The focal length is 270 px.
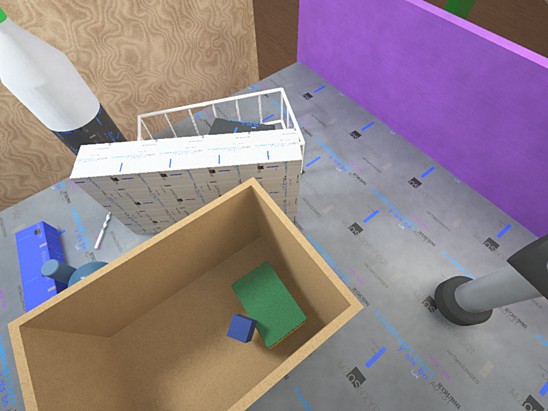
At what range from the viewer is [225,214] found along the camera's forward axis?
0.365 m

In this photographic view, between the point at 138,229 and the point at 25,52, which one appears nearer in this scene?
the point at 25,52

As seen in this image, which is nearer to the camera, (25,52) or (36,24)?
(25,52)

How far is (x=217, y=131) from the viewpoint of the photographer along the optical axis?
1.743 feet

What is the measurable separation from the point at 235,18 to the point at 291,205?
673 millimetres

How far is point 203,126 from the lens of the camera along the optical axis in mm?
640

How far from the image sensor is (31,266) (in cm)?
44.6

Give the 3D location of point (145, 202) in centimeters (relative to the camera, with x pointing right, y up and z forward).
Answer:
(-19.5, 0.5, 41.5)

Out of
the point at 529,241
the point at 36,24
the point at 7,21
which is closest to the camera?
the point at 7,21

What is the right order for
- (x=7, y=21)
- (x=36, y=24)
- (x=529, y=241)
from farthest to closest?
(x=36, y=24)
(x=529, y=241)
(x=7, y=21)

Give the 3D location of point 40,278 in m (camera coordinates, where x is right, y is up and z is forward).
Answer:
(-0.372, -0.116, 0.435)

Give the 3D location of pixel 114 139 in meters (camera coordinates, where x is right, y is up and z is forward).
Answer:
(-0.288, 0.119, 0.493)

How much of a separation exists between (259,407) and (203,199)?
30.4 centimetres

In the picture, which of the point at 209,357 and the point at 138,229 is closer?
the point at 209,357

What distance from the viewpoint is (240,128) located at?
0.534 metres

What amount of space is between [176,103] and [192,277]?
2.155ft

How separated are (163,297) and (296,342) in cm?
21.9

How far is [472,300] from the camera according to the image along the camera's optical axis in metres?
0.370

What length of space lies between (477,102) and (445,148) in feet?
0.356

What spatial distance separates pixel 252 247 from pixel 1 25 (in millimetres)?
437

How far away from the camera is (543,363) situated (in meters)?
0.390

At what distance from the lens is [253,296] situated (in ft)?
1.329

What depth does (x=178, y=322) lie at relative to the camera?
0.429m
